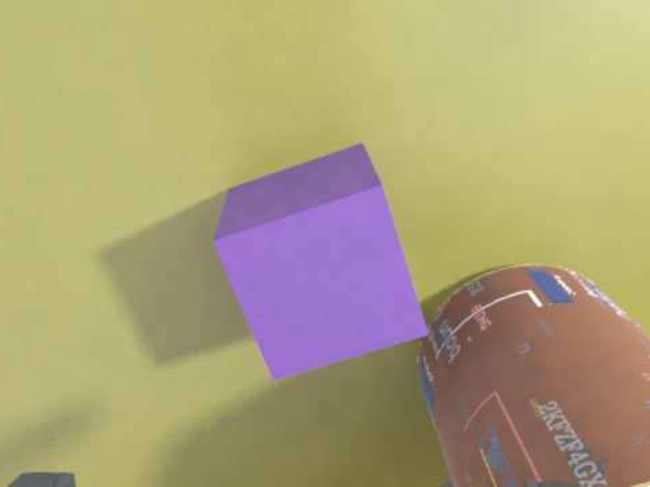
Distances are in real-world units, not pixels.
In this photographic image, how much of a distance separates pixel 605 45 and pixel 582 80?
1.2cm

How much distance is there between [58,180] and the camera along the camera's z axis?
0.209 meters

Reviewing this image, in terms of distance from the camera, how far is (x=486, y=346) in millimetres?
193

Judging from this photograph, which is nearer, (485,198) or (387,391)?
(485,198)

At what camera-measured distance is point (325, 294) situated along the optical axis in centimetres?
17.7

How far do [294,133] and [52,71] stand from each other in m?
0.079

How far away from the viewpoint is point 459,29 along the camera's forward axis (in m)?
0.198

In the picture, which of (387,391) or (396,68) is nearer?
(396,68)

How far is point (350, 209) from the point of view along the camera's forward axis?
16.8 cm

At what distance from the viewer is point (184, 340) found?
0.234 m

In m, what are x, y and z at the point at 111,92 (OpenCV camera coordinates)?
(-0.068, -0.048, 0.199)

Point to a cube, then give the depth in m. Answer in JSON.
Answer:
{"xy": [318, 263], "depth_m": 0.174}

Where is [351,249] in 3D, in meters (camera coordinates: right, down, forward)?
(0.007, 0.002, 0.173)

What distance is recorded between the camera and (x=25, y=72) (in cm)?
19.5

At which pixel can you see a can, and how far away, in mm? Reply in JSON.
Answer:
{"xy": [559, 388], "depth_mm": 163}

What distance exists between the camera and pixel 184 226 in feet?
0.713

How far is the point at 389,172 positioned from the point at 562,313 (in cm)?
6.9

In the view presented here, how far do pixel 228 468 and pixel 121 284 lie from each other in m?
0.090
